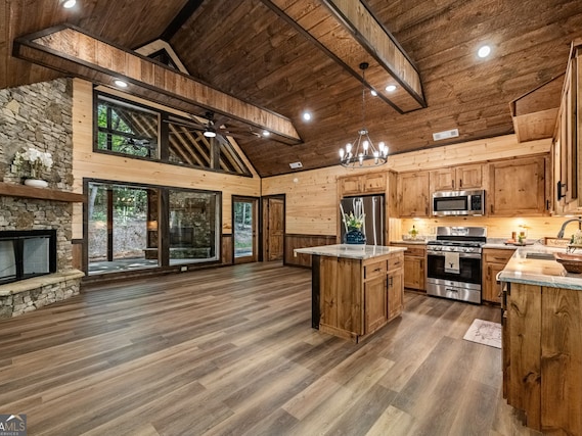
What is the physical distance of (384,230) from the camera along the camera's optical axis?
17.9 ft

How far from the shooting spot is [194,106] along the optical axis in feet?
16.2

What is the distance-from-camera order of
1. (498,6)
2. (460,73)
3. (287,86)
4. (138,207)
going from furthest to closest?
(138,207) → (287,86) → (460,73) → (498,6)

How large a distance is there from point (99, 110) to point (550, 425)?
7726mm

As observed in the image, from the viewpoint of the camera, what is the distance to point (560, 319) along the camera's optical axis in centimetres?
166

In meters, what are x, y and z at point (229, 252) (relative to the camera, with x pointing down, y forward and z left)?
(0.99, 7.84, 1.74)

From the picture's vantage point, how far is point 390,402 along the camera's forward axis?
6.54ft

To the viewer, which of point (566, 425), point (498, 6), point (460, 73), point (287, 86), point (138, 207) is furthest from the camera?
point (138, 207)

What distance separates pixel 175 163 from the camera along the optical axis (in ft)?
22.0

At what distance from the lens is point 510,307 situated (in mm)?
1823

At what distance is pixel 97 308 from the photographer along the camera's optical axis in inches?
157

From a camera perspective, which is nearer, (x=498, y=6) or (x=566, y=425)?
(x=566, y=425)

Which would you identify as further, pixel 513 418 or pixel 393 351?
pixel 393 351

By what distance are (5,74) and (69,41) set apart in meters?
1.15

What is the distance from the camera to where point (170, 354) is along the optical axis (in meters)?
2.65

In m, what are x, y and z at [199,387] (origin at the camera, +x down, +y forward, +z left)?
(1.32, 2.15, 0.71)

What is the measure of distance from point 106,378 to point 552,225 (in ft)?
20.0

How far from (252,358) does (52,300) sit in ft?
12.3

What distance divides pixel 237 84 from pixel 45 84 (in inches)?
130

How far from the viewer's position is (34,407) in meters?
1.88

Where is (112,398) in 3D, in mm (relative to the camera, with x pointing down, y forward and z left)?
(1310, 1996, 1296)

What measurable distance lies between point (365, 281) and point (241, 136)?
354 cm

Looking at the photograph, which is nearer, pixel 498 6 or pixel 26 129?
pixel 498 6
